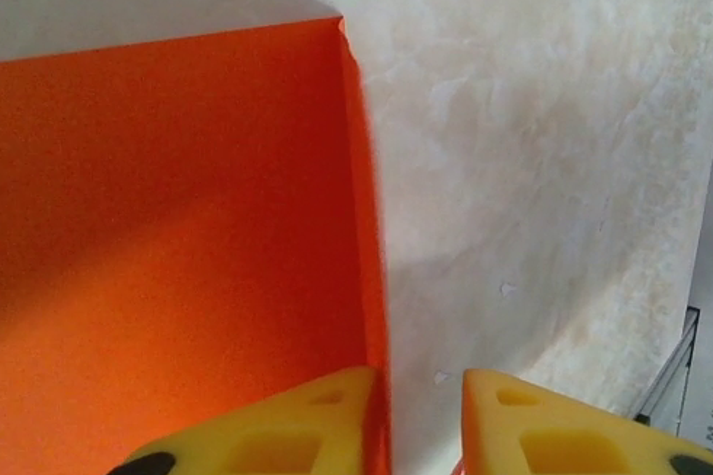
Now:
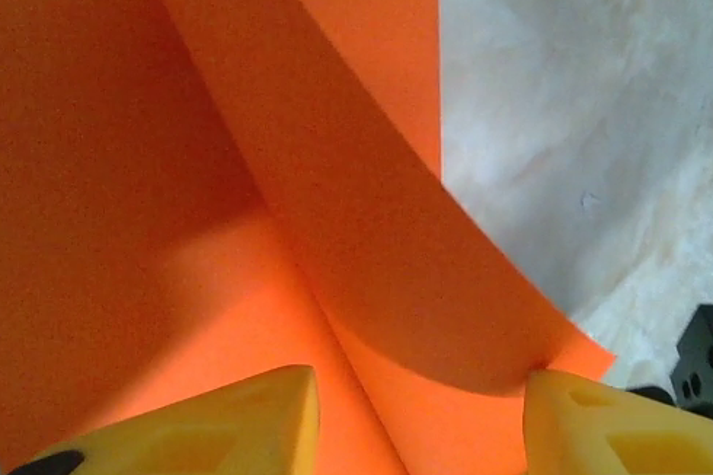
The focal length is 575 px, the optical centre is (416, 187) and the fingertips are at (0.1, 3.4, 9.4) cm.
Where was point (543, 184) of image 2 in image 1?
[467, 276]
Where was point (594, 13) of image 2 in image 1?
[507, 138]
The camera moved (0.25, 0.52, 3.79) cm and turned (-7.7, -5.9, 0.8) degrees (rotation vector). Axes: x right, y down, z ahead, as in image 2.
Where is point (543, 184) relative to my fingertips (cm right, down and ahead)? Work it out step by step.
Same point in image 1: (467, 276)
Lens distortion: small
With the camera's turn undone = (467, 276) rotated by (7.7, 5.9, -0.8) degrees = (527, 198)
Shift in x = 527 − 543 = -16 px
Pixels from centre = 527 − 416 = 111 px
Depth = (focal length × move right − pixels from centre × move ahead) ÷ shift = (575 × 0.25 − 111 × 3.79) ÷ (-16) = (143.75 − 420.69) ÷ (-16) = -276.94 ÷ (-16) = 17.3 cm
Right of the camera = (x − centre x) × depth ÷ focal length = (543 − 416) × 17.3 ÷ 575 = 3.8 cm
Down from the camera = (y − centre y) × depth ÷ focal length = (184 − 187) × 17.3 ÷ 575 = -0.1 cm
Offset = (right, down, depth) − fingertips = (3.8, -0.1, 17.3) − (0.1, 3.4, 9.4) = (3.7, -3.5, 7.9) cm
Would closing now pinch that exact spot? no
